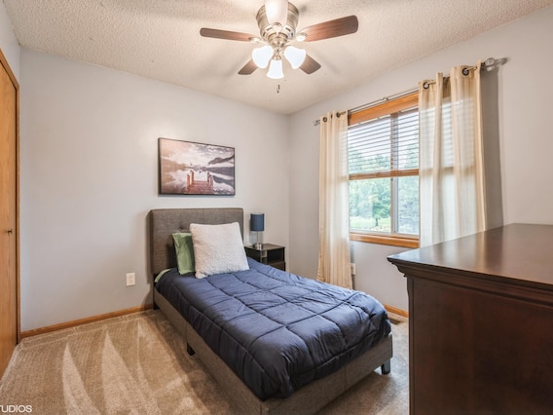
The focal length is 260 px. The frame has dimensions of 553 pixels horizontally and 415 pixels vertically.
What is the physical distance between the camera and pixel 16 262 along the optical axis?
1.99m

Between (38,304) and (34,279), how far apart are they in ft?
0.73

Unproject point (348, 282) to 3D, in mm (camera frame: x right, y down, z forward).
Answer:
(804, 857, 3028)

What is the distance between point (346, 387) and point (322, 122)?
274 cm

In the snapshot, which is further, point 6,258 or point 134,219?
point 134,219

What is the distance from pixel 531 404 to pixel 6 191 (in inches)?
107

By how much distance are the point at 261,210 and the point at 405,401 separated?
254 centimetres

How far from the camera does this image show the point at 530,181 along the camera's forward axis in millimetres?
1964

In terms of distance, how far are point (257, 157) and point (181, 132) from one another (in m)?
1.06

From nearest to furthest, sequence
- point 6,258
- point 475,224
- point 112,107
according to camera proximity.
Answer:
point 6,258 < point 475,224 < point 112,107

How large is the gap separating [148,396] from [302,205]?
108 inches

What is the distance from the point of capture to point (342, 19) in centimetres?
157

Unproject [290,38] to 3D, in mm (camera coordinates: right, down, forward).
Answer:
(94, -1177, 1842)

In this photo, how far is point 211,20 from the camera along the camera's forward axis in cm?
189

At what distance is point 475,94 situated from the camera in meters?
2.12

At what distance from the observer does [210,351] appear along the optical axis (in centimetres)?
159

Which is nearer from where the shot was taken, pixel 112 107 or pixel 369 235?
pixel 112 107

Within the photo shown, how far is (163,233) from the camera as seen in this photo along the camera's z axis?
2697 millimetres

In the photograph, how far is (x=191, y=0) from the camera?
1694 millimetres

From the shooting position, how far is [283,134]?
3897mm

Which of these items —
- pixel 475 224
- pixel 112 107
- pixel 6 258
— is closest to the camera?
pixel 6 258

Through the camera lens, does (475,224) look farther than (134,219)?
No

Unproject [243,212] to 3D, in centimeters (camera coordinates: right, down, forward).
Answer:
(-44, 7, 345)
